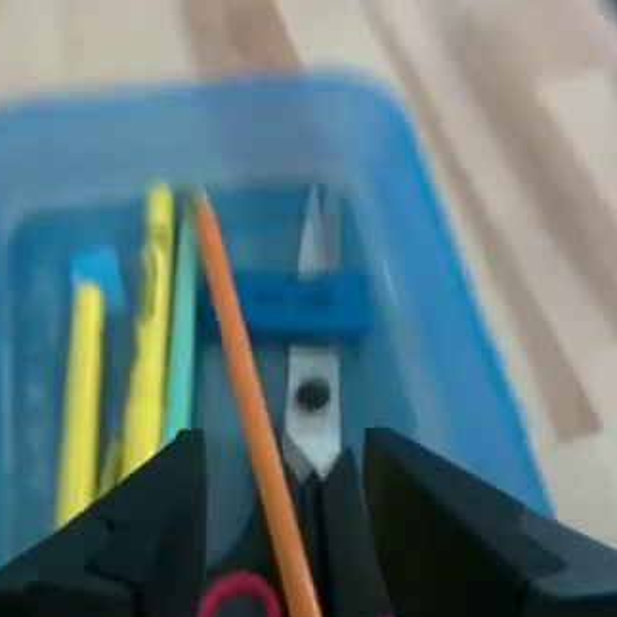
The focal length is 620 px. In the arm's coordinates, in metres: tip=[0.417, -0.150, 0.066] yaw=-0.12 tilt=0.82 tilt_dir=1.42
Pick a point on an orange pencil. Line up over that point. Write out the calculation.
Orange pencil: at (251, 413)
Going straight down, the gripper lands at: (258, 528)
Error right in the image ≈ -0.001 m
Error up in the image ≈ 0.028 m
Image right, in the arm's axes = (cos(yaw), sin(yaw)) = (cos(-0.12), sin(-0.12)) = (0.993, -0.120)
Image up, in the arm's axes = (-sin(yaw), cos(yaw)) = (0.120, 0.993)
Move = error right · image right + error up · image up = -0.001 · (0.993, -0.120) + 0.028 · (0.120, 0.993) = (0.002, 0.028) m
Target = tip + move = (0.417, -0.150) + (0.002, 0.028) = (0.419, -0.122) m
Distance to move = √(0.002² + 0.028²) = 0.028 m
Lined up before the move (within 0.02 m)? 0.028 ≥ 0.02, so no
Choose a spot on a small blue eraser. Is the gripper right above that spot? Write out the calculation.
Small blue eraser: at (300, 302)
Going straight down, the gripper lands at: (258, 528)
Error right in the image ≈ 0.015 m
Error up in the image ≈ 0.068 m
Image right, in the arm's axes = (cos(yaw), sin(yaw)) = (cos(-0.12), sin(-0.12)) = (0.993, -0.120)
Image up, in the arm's axes = (-sin(yaw), cos(yaw)) = (0.120, 0.993)
Move = error right · image right + error up · image up = 0.015 · (0.993, -0.120) + 0.068 · (0.120, 0.993) = (0.023, 0.066) m
Target = tip + move = (0.417, -0.150) + (0.023, 0.066) = (0.440, -0.084) m
Distance to move = √(0.023² + 0.066²) = 0.070 m
Lined up (within 0.02 m)? 0.070 ≥ 0.02, so no
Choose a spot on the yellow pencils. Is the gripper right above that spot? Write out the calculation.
Yellow pencils: at (81, 390)
Going straight down, the gripper lands at: (258, 528)
Error right in the image ≈ -0.050 m
Error up in the image ≈ 0.037 m
Image right, in the arm's axes = (cos(yaw), sin(yaw)) = (cos(-0.12), sin(-0.12)) = (0.993, -0.120)
Image up, in the arm's axes = (-sin(yaw), cos(yaw)) = (0.120, 0.993)
Move = error right · image right + error up · image up = -0.050 · (0.993, -0.120) + 0.037 · (0.120, 0.993) = (-0.045, 0.043) m
Target = tip + move = (0.417, -0.150) + (-0.045, 0.043) = (0.372, -0.107) m
Distance to move = √((-0.045)² + 0.043²) = 0.062 m
Lined up (within 0.02 m)? 0.062 ≥ 0.02, so no
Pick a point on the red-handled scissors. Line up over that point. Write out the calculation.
Red-handled scissors: at (308, 382)
Going straight down, the gripper lands at: (258, 528)
Error right in the image ≈ 0.017 m
Error up in the image ≈ 0.043 m
Image right, in the arm's axes = (cos(yaw), sin(yaw)) = (cos(-0.12), sin(-0.12)) = (0.993, -0.120)
Image up, in the arm's axes = (-sin(yaw), cos(yaw)) = (0.120, 0.993)
Move = error right · image right + error up · image up = 0.017 · (0.993, -0.120) + 0.043 · (0.120, 0.993) = (0.022, 0.041) m
Target = tip + move = (0.417, -0.150) + (0.022, 0.041) = (0.439, -0.109) m
Distance to move = √(0.022² + 0.041²) = 0.047 m
Lined up before the move (within 0.02 m)? 0.047 ≥ 0.02, so no
